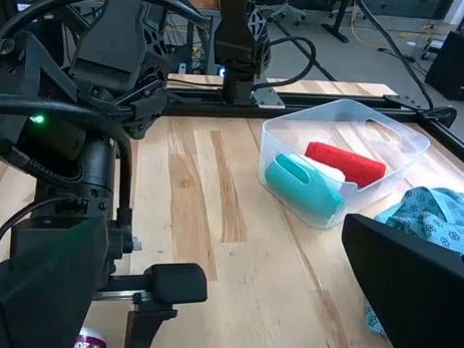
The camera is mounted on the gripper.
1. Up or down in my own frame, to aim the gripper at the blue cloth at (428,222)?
down
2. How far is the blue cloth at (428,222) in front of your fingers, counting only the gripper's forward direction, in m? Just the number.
0.159
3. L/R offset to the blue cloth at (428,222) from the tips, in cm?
19.0 right
